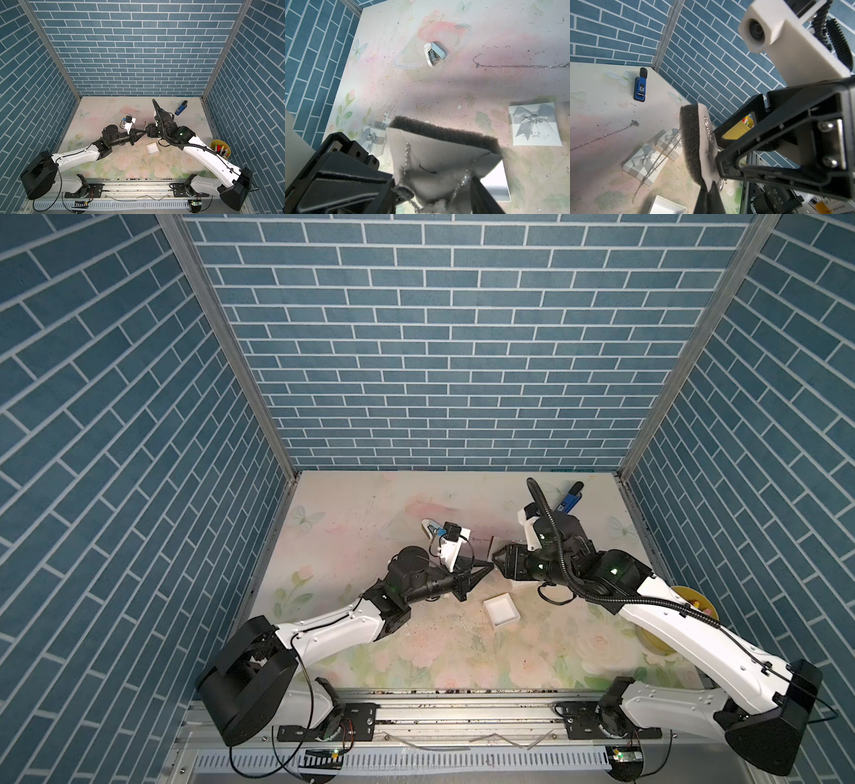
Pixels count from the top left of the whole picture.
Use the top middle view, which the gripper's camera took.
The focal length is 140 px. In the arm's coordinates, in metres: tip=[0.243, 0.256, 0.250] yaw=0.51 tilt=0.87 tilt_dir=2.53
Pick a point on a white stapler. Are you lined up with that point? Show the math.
White stapler: pixel (434, 53)
Spot straight below the gripper: (480, 161)
Offset right in the image ~ -0.097 m
Offset up in the image ~ 0.272 m
Image right, in the arm's axes = (cos(yaw), sin(yaw)) = (cos(0.51), sin(0.51)) = (0.873, 0.488)
Image up, in the arm's axes = (-sin(yaw), cos(yaw)) = (-0.488, 0.873)
Move = offset right * image right + offset up * image up = -0.097 * (0.873, 0.488) + 0.272 * (-0.488, 0.873) = (-0.217, 0.190) m
Goal = tip + move = (0.243, 0.256) + (-0.217, 0.190) = (0.026, 0.446) m
Distance to move = sqrt((-0.217)**2 + 0.190**2) = 0.288 m
Lined up (within 0.02 m)? 0.288 >= 0.02, so no
